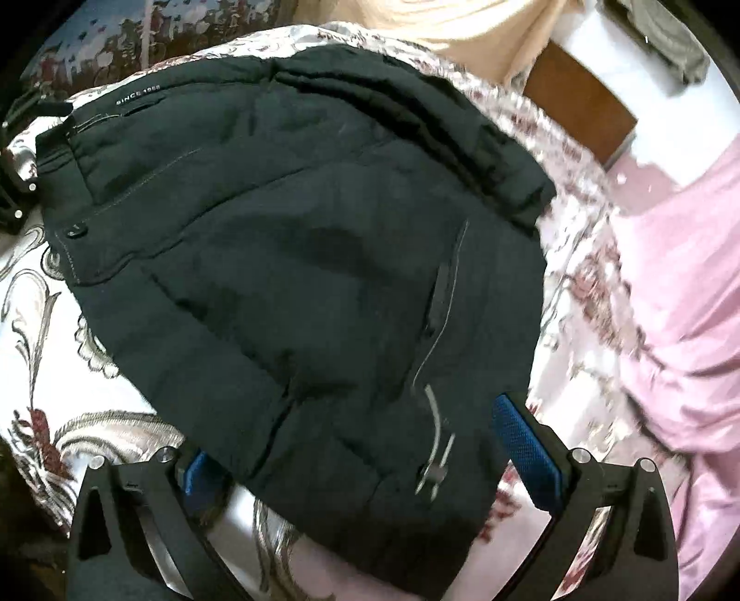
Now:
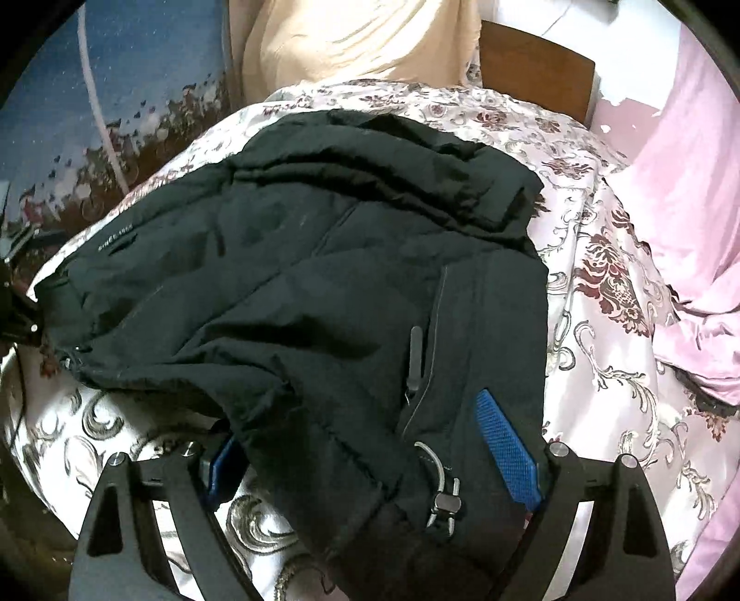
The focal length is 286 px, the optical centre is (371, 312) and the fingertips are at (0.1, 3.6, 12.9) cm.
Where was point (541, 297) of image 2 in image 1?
[539, 283]
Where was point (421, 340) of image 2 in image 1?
[445, 279]
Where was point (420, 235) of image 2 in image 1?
[448, 186]
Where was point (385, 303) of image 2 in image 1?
[410, 230]
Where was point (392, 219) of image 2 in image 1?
[426, 163]
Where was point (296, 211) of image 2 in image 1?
[337, 120]
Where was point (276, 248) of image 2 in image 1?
[313, 143]
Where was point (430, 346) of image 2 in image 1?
[450, 287]
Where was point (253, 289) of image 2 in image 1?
[286, 171]
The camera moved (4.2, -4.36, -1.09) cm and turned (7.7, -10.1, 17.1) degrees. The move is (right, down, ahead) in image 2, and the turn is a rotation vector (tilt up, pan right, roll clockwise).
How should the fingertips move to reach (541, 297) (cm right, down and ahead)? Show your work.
In image 1: (539, 283)
Lens distortion: significant, but it mostly cancels in the depth
Without the rotation = (539, 283) rotated by (-7.7, 10.1, -17.1) degrees = (598, 258)
Disparity in x = 598 − 541 = 57 px
Pixels from centre = 598 − 371 = 227 px
Depth = (focal length × move right − pixels from centre × move ahead) / disparity = (286 × 4.2 − 227 × (-1.09)) / 57 = (1201.2 − (-247.43)) / 57 = 1448.63 / 57 = 25.4 cm
Right of the camera ≈ 17.4 cm
Down from the camera ≈ -1.6 cm
From the fingertips = (right, down, depth) − fingertips = (17.4, -1.6, 25.4) − (0.1, 3.6, 12.9) = (17.3, -5.2, 12.5) cm
Between the fingers? no
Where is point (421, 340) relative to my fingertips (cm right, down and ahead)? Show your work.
In image 1: (445, 279)
Lens distortion: small
Without the rotation = (445, 279) rotated by (-7.7, 10.1, -17.1) degrees = (492, 287)
Disparity in x = 492 − 421 = 71 px
Pixels from centre = 492 − 371 = 121 px
Depth = (focal length × move right − pixels from centre × move ahead) / disparity = (286 × 4.2 − 121 × (-1.09)) / 71 = (1201.2 − (-131.89)) / 71 = 1333.09 / 71 = 18.8 cm
Right of the camera = (x − centre x) × depth / focal length = (421 − 371) × 18.8 / 286 = 3.3 cm
Down from the camera = (y − centre y) × depth / focal length = (340 − 312) × 18.8 / 286 = 1.8 cm
From the fingertips = (right, down, depth) − fingertips = (3.3, 1.8, 18.8) − (0.1, 3.6, 12.9) = (3.2, -1.8, 5.9) cm
Between the fingers? no
